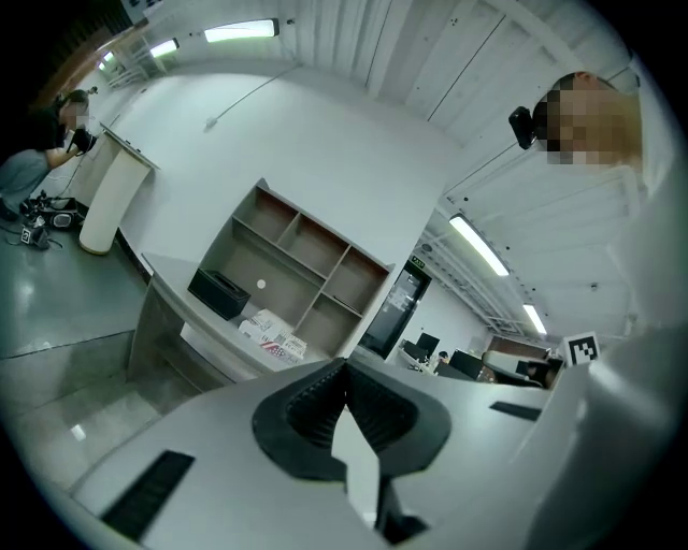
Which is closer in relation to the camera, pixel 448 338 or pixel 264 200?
pixel 264 200

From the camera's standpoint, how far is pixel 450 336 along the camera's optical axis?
12.201 ft

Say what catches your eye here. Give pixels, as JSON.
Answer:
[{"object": "desk", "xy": [173, 283]}]

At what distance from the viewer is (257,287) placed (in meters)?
0.863

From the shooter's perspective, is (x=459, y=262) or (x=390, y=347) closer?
(x=459, y=262)

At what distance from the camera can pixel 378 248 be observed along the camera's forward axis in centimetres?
96.8

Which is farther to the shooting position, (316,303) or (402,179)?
(402,179)

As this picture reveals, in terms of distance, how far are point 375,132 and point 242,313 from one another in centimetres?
154.7

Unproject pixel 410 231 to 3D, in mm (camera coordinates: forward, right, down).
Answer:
(1003, 436, -300)

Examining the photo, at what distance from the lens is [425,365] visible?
2.586m

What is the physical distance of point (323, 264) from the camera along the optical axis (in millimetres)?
921

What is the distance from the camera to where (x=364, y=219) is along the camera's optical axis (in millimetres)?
969

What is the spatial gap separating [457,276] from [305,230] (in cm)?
367.2

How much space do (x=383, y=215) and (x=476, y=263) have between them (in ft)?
8.808

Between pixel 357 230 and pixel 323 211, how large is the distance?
9.47 inches

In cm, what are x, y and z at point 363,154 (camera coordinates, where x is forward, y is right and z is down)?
(100.4, 14.6, -89.0)

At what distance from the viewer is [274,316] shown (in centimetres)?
83.9

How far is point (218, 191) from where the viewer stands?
2.836ft
